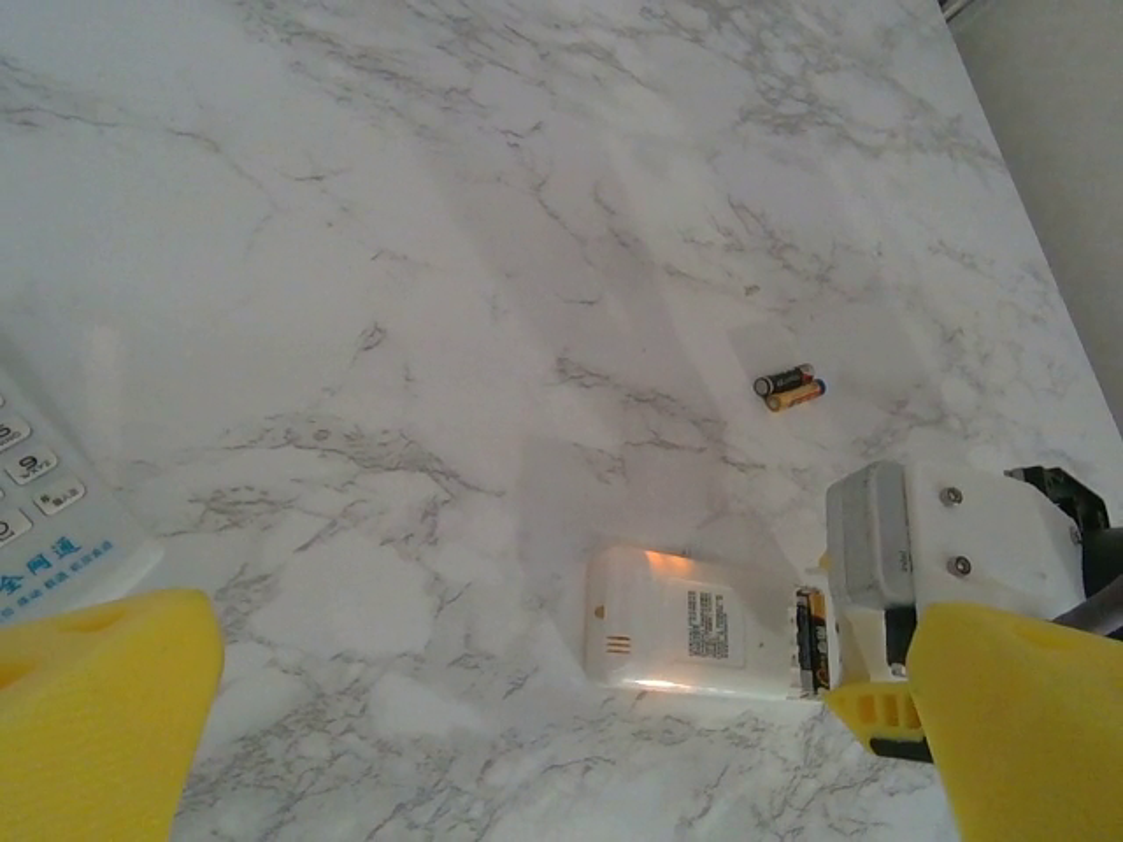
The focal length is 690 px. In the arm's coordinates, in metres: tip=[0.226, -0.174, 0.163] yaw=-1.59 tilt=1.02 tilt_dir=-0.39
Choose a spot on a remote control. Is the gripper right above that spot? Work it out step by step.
Remote control: pixel (685, 632)
Going straight down, the gripper lands at: (317, 671)
Gap right in the picture ≈ 0.135 m
Gap up in the picture ≈ 0.020 m
Picture right, in the arm's axes = (cos(yaw), sin(yaw)) = (cos(-1.59), sin(-1.59)) = (-0.019, -1.000)
Picture up, in the arm's axes = (-sin(yaw), cos(yaw)) = (1.000, -0.019)
Move = gap right × picture right + gap up × picture up = 0.135 × (-0.019, -1.000) + 0.020 × (1.000, -0.019) = (0.017, -0.135) m
Goal = tip + move = (0.226, -0.174) + (0.017, -0.135) = (0.243, -0.309) m
Length of the move = √(0.017² + (-0.135)²) = 0.136 m
Lined up (within 0.02 m)? 0.136 ≥ 0.02, so no
